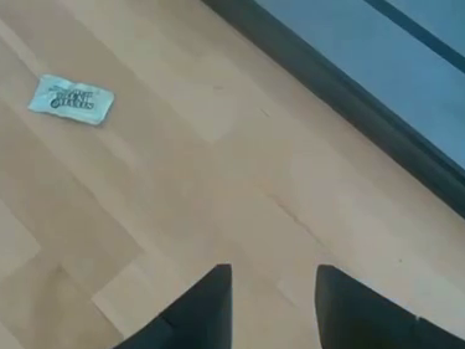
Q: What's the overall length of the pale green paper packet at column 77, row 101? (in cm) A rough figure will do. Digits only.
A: 6
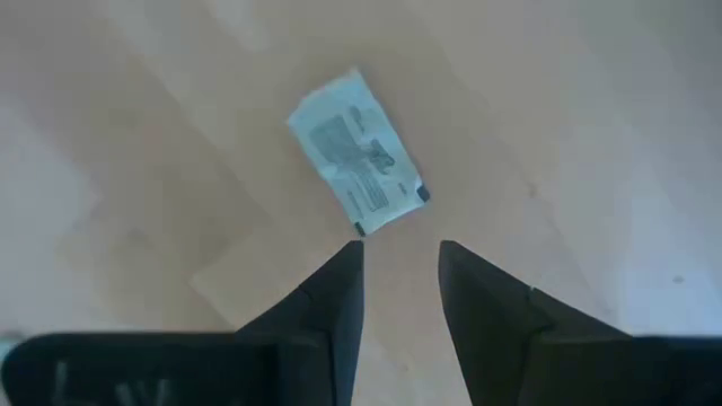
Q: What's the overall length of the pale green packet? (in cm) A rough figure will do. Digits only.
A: 6
